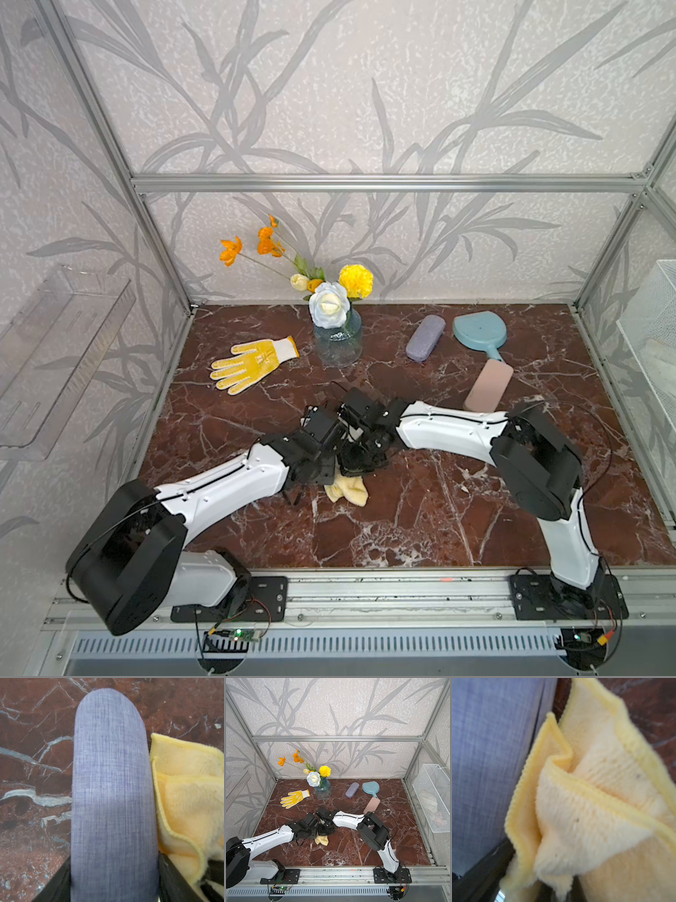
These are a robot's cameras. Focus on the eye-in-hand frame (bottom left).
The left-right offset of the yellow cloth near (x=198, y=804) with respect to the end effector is 5 cm to the right.
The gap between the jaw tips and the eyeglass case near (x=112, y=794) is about 5 cm.
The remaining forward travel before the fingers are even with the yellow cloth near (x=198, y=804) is 1 cm.
